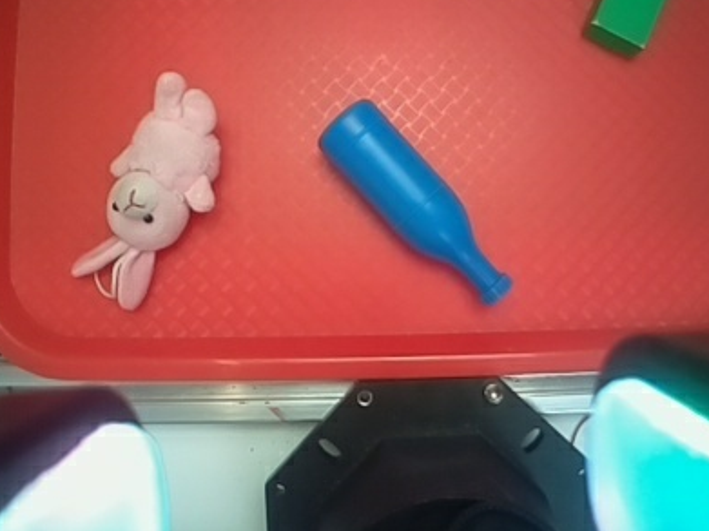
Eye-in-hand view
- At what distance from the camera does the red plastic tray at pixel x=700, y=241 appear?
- 0.294 m
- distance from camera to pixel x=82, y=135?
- 0.303 m
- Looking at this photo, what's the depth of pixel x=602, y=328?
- 0.296 m
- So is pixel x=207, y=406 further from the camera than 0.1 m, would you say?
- yes
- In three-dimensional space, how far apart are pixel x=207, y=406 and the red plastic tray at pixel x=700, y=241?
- 0.261 m
